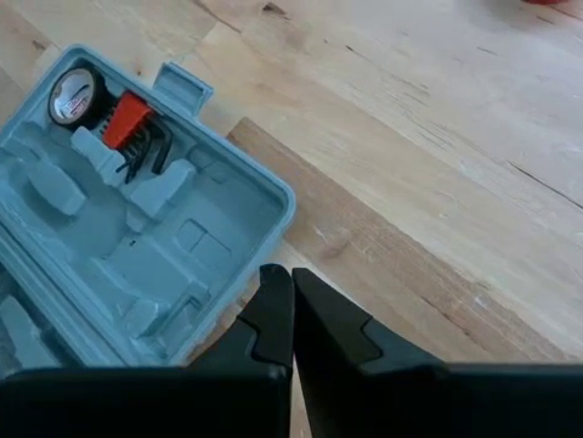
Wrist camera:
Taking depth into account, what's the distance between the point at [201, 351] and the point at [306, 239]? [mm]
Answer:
roughly 86 mm
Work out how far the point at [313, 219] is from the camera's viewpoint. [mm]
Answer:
I'd estimate 225 mm.
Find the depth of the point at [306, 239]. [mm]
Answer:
I'd say 222 mm.
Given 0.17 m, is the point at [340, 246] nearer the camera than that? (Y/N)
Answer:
N
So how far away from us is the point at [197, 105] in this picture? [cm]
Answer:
It's roughly 23.7 cm from the lens.
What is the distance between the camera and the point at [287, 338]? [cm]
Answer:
About 6.7 cm.
